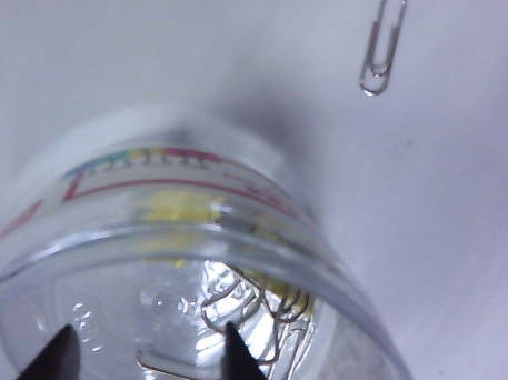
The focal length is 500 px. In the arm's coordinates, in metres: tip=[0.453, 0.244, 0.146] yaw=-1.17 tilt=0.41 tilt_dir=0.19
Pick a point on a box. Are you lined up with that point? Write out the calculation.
Box: at (175, 241)
Where the gripper would land: (157, 239)
Gap right in the picture: about 0.005 m
Gap up in the picture: about -0.001 m
Picture right, in the arm's axes = (cos(yaw), sin(yaw)) = (cos(-1.17), sin(-1.17)) = (0.390, -0.921)
Picture up, in the arm's axes = (-sin(yaw), cos(yaw)) = (0.921, 0.390)
Move = gap right * picture right + gap up * picture up = 0.005 * (0.390, -0.921) + (-0.001) * (0.921, 0.390) = (0.001, -0.005) m
New position = tip + move = (0.453, 0.244) + (0.001, -0.005) = (0.454, 0.239) m
Length of the move = sqrt(0.001^2 + (-0.005)^2) = 0.005 m
Lined up (within 0.02 m)? 0.005 < 0.02, so yes
